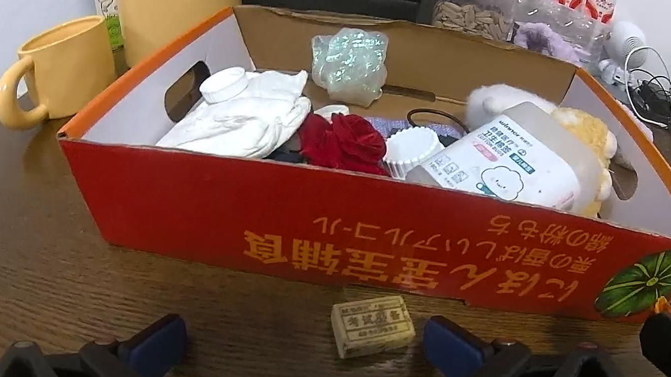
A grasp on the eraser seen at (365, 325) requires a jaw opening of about 2 cm.
